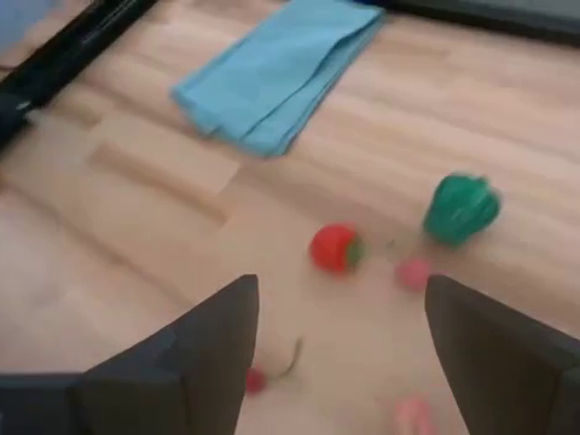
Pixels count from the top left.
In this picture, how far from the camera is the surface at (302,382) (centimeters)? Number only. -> 28
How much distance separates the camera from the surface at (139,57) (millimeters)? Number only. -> 525
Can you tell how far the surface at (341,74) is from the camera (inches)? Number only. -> 17
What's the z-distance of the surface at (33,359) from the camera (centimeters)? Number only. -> 34
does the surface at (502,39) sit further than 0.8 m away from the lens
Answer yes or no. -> no
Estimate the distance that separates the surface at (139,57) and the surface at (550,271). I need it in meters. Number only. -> 0.53
